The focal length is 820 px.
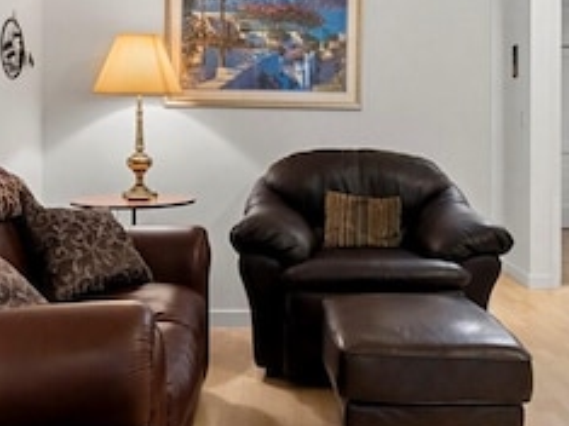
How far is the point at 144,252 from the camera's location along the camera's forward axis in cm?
310

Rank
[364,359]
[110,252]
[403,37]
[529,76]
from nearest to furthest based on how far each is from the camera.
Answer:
[364,359]
[110,252]
[403,37]
[529,76]

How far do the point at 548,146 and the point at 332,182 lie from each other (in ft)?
6.84

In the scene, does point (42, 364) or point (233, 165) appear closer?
point (42, 364)

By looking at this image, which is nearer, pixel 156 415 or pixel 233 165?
pixel 156 415

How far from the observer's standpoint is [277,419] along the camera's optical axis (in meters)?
3.09

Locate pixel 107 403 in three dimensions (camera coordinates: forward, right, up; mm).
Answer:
(1606, -336, -354)

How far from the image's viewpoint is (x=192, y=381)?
95.8 inches

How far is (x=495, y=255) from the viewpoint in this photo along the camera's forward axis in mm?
3420

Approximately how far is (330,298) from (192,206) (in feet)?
5.50

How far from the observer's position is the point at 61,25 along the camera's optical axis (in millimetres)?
4270

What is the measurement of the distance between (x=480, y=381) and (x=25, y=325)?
132 cm

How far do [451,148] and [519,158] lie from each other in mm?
1325

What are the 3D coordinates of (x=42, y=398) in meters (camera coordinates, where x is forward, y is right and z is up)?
(1.59, -0.46, -0.34)

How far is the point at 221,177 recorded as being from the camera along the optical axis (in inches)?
174

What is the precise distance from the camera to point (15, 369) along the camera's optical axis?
5.23 feet

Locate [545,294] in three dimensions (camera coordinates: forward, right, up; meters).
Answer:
(5.34, 1.65, -0.49)

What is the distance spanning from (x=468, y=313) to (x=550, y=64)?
3.13 meters

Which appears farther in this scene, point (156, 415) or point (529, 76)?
point (529, 76)

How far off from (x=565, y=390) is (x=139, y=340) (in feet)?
7.62

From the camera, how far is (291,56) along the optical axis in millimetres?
4335

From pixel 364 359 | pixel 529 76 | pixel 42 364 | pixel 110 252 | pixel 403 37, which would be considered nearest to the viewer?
pixel 42 364

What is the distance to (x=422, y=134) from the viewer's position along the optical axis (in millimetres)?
4431
